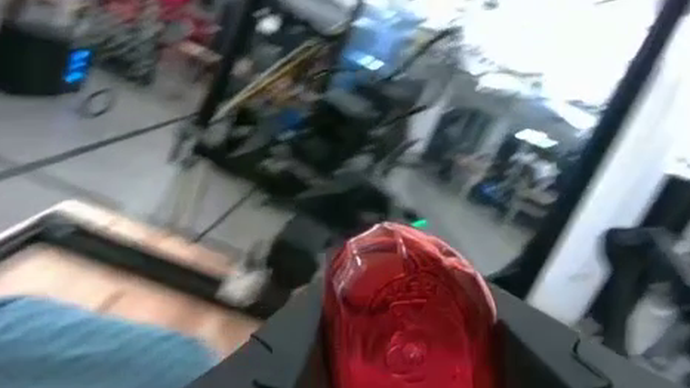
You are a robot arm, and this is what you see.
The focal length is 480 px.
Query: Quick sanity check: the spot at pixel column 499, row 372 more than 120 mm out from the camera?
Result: no
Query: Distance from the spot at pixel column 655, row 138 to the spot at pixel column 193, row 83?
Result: 4887 mm
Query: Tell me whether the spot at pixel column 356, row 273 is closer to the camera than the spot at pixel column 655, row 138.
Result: yes
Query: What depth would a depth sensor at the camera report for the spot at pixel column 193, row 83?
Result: 5873 mm
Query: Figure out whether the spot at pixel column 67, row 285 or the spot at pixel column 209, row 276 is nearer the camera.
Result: the spot at pixel column 67, row 285
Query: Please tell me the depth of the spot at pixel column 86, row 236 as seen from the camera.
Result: 769 mm
